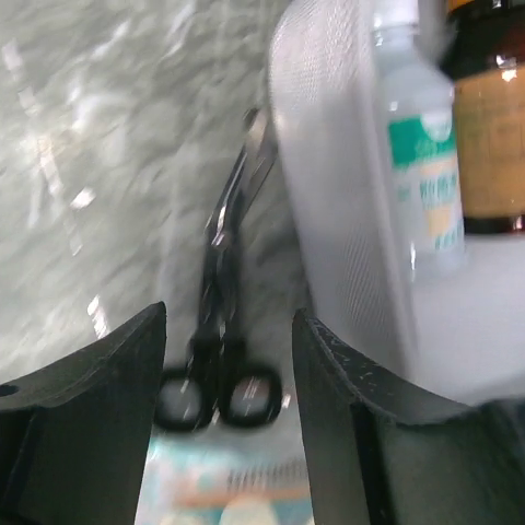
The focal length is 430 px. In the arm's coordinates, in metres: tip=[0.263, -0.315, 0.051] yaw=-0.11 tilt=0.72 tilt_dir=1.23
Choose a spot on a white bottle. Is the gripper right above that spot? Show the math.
White bottle: at (416, 95)
Spot straight below the gripper: (214, 289)
Error right in the picture ≈ 0.056 m
Error up in the picture ≈ 0.073 m
Picture right, in the arm's axes = (cos(yaw), sin(yaw)) = (cos(-0.11), sin(-0.11)) = (0.994, -0.110)
Picture up, in the arm's axes = (-sin(yaw), cos(yaw)) = (0.110, 0.994)
Move = error right × picture right + error up × picture up = 0.056 × (0.994, -0.110) + 0.073 × (0.110, 0.994) = (0.064, 0.066) m
Target = tip + move = (0.263, -0.315) + (0.064, 0.066) = (0.327, -0.249) m
Length of the move = √(0.064² + 0.066²) = 0.092 m
Lined up (within 0.02 m)? 0.092 ≥ 0.02, so no
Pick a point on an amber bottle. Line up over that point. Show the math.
Amber bottle: at (503, 62)
Spot straight below the gripper: (214, 289)
Error right in the picture ≈ 0.090 m
Error up in the picture ≈ 0.085 m
Picture right, in the arm's axes = (cos(yaw), sin(yaw)) = (cos(-0.11), sin(-0.11)) = (0.994, -0.110)
Picture up, in the arm's axes = (-sin(yaw), cos(yaw)) = (0.110, 0.994)
Move = error right × picture right + error up × picture up = 0.090 × (0.994, -0.110) + 0.085 × (0.110, 0.994) = (0.099, 0.075) m
Target = tip + move = (0.263, -0.315) + (0.099, 0.075) = (0.362, -0.240) m
Length of the move = √(0.099² + 0.075²) = 0.124 m
Lined up already (within 0.02 m)? 0.124 ≥ 0.02, so no
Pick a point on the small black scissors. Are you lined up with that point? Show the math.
Small black scissors: at (221, 382)
Spot straight below the gripper: (214, 289)
Error right in the picture ≈ 0.003 m
Error up in the picture ≈ -0.044 m
Picture right, in the arm's axes = (cos(yaw), sin(yaw)) = (cos(-0.11), sin(-0.11)) = (0.994, -0.110)
Picture up, in the arm's axes = (-sin(yaw), cos(yaw)) = (0.110, 0.994)
Move = error right × picture right + error up × picture up = 0.003 × (0.994, -0.110) + (-0.044) × (0.110, 0.994) = (-0.002, -0.044) m
Target = tip + move = (0.263, -0.315) + (-0.002, -0.044) = (0.261, -0.359) m
Length of the move = √((-0.002)² + (-0.044)²) = 0.044 m
Lined up (within 0.02 m)? 0.044 ≥ 0.02, so no
